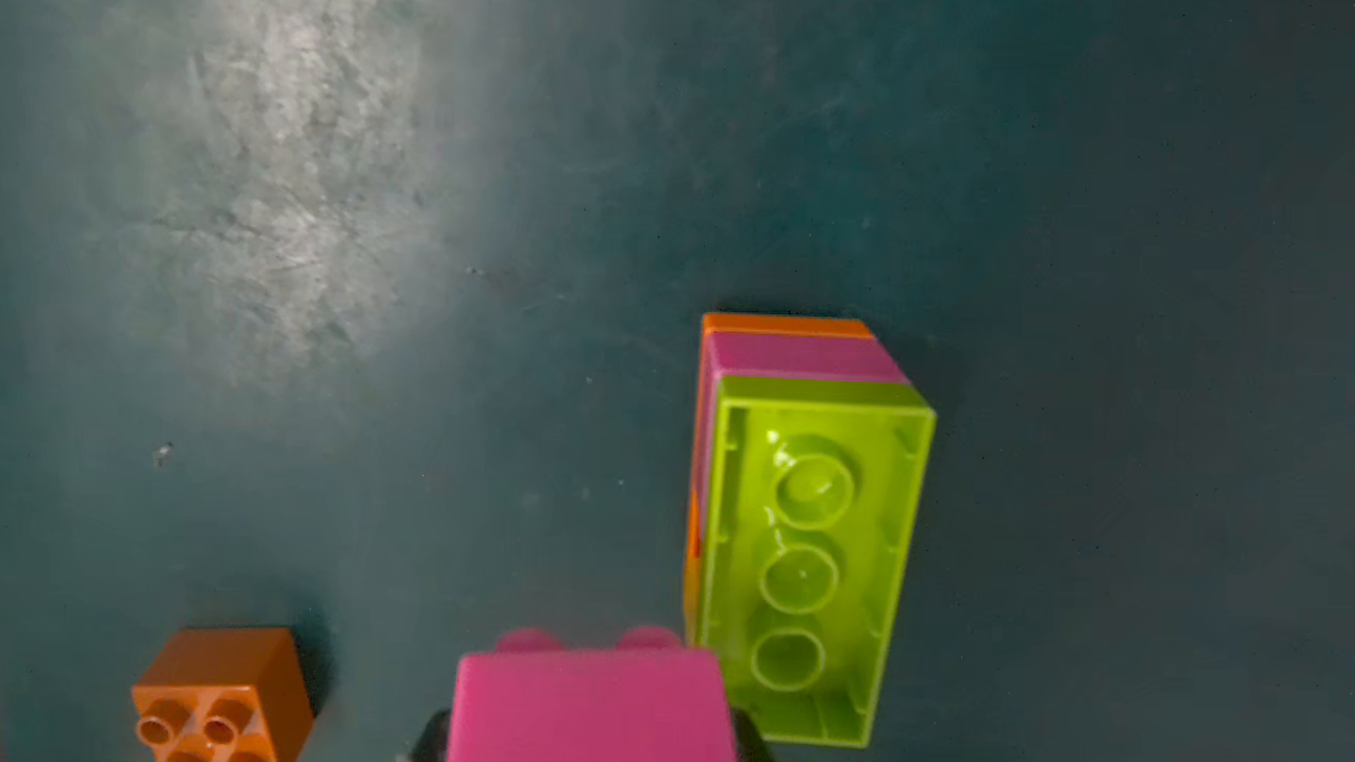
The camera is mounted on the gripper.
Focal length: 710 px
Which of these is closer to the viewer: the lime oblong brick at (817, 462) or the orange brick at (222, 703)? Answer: The lime oblong brick.
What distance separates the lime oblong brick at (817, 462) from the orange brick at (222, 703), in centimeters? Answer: 15.3 centimeters.
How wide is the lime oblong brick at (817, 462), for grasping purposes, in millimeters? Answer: 33 millimeters.
